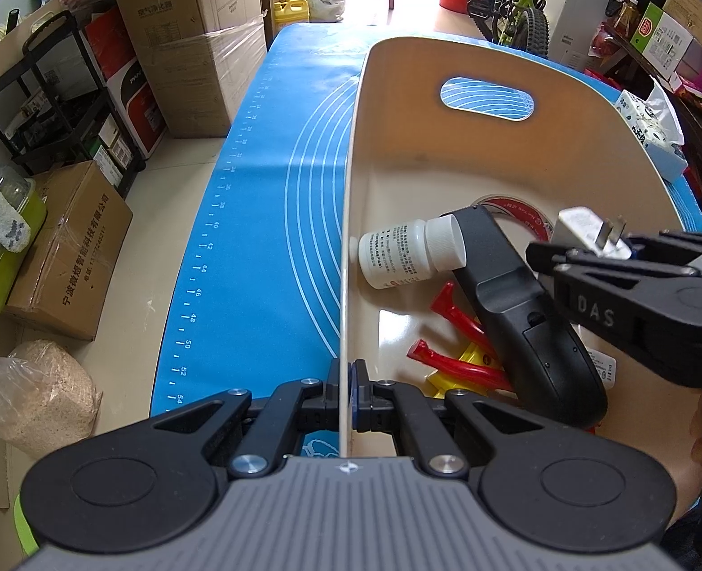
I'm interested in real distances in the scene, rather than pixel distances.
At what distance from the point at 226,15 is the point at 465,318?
3.086ft

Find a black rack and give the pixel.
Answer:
(57,96)

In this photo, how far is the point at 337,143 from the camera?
11.46 inches

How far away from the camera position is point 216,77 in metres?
0.72

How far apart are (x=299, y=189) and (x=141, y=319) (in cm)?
63.2

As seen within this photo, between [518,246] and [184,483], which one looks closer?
[184,483]

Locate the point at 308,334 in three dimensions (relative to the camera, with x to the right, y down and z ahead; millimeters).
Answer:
(-28, 32, 217)

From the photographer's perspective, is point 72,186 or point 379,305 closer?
point 379,305

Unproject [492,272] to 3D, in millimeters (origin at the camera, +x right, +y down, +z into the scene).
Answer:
(86, -8, 192)

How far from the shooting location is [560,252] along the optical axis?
150mm

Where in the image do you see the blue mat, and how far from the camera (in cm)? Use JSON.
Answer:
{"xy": [268, 216], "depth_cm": 25.5}

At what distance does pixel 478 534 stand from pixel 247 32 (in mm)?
1133

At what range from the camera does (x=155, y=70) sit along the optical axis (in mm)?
674

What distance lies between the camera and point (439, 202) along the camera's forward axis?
0.26m

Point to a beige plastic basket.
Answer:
(349, 243)

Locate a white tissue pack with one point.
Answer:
(650,123)

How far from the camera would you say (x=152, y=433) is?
0.06 m

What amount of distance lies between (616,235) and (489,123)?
6.15 inches

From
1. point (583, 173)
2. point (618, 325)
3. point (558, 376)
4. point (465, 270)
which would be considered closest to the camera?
point (618, 325)

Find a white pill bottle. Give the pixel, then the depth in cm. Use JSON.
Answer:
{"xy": [407, 253], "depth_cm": 19.1}

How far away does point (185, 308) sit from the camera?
0.728 feet

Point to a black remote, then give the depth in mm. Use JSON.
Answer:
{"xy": [528, 316], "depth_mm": 169}

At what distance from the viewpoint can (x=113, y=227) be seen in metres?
0.71
